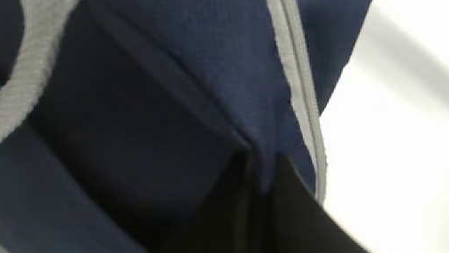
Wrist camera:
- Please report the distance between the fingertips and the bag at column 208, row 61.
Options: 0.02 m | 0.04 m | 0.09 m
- 0.04 m
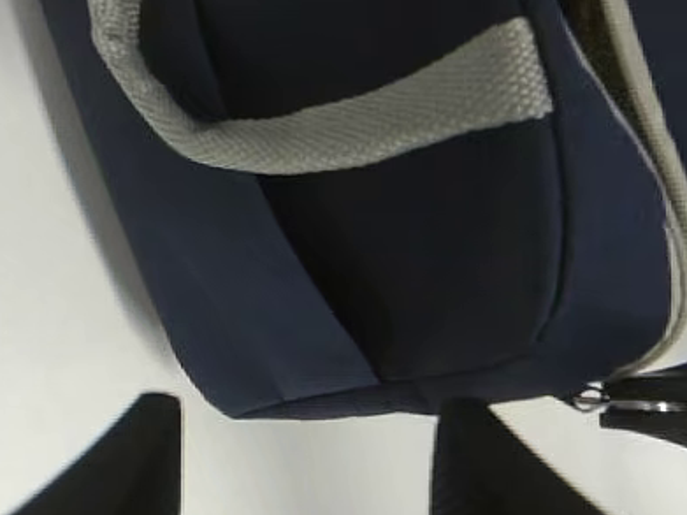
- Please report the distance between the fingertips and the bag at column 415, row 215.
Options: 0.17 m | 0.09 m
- 0.09 m
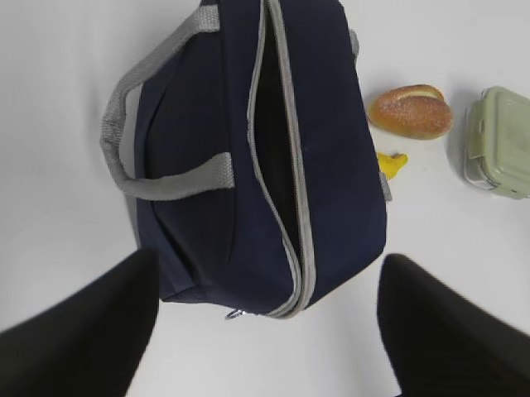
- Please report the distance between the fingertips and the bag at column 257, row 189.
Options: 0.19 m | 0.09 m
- 0.09 m
